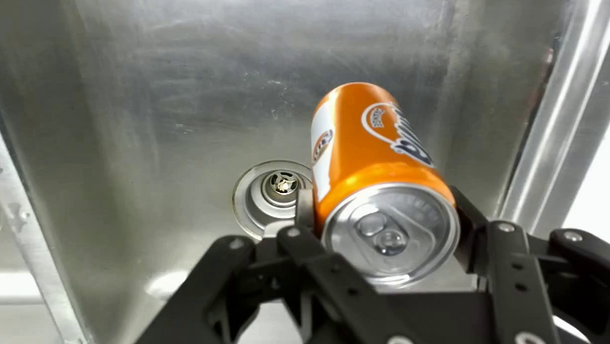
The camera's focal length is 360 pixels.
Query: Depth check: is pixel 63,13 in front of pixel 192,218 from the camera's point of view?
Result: yep
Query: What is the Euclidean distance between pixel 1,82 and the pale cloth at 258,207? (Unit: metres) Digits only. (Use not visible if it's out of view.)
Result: not visible
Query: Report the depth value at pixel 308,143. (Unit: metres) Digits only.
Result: 0.393
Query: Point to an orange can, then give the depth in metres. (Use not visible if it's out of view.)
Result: 366,163, 0.138 m
